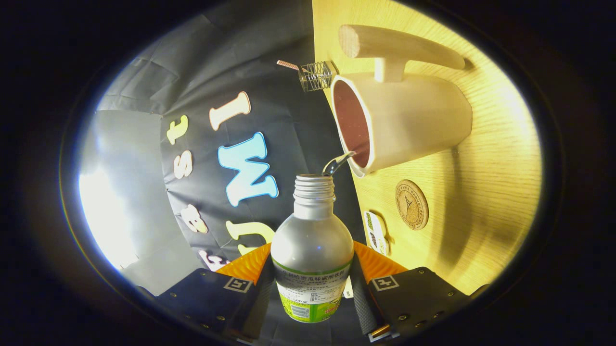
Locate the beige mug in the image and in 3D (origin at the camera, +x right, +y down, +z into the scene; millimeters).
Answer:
[409, 120], at (49, -34, 64)

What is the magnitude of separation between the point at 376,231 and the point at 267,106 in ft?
2.429

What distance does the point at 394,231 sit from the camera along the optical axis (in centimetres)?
29.0

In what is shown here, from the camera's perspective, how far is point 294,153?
0.677 meters

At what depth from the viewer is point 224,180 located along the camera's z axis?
729 mm

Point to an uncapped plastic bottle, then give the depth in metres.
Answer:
(311, 250), 0.092 metres

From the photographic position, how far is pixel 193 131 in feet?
2.389

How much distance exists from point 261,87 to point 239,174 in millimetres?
534

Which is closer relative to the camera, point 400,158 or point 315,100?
point 400,158

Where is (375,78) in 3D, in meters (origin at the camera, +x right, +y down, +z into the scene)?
(0.032, -0.060, 0.061)

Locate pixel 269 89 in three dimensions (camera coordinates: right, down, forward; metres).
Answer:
(-0.220, -0.523, 0.653)

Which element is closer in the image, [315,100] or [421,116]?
[421,116]

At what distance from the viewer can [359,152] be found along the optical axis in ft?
0.398

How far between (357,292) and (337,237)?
0.049 meters

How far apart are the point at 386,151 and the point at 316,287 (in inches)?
4.44

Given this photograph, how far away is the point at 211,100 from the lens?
2.267ft

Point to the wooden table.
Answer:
[491, 192]

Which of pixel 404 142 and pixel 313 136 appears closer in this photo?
pixel 404 142

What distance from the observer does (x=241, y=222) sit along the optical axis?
74.5cm

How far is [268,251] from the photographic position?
11.6cm
